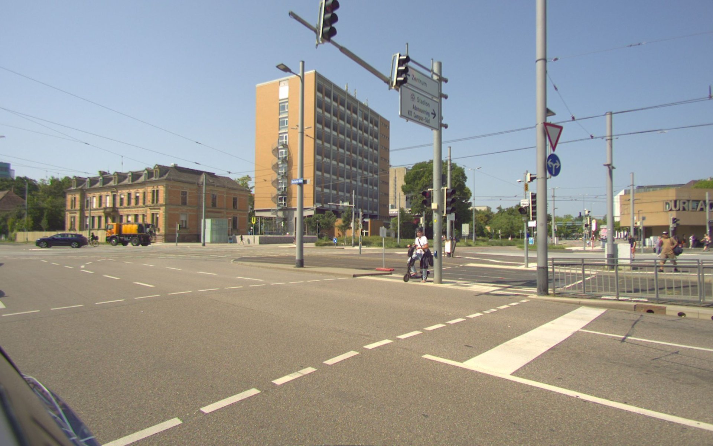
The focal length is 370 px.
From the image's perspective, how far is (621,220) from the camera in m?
55.9

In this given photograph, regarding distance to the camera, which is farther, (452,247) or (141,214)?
(141,214)

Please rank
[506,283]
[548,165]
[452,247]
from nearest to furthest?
[548,165] < [506,283] < [452,247]

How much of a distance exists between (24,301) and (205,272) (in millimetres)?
6977

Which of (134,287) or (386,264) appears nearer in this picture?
(134,287)

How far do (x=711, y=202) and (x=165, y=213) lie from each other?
8020 centimetres

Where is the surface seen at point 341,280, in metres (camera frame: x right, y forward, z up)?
(-0.33, 12.15, -1.86)

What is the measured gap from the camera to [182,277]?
12436 mm

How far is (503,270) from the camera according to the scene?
58.6ft

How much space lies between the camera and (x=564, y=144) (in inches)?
371

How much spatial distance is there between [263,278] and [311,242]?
2349 inches

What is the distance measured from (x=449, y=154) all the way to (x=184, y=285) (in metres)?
20.9

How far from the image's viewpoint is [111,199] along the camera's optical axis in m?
75.1

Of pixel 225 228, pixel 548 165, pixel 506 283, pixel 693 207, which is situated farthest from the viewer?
pixel 225 228

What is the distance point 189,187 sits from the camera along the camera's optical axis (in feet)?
229

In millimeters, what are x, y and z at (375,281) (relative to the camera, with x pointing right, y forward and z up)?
(778, 11864, -1865)

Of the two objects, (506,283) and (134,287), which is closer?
(134,287)

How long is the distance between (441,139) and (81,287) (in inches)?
442

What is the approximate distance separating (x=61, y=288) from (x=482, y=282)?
41.0ft

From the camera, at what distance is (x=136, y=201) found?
71.6 meters

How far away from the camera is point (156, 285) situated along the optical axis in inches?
393

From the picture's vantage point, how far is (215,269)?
16.3 meters

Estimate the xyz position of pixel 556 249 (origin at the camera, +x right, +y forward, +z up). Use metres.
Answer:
(23.45, 42.18, -3.09)
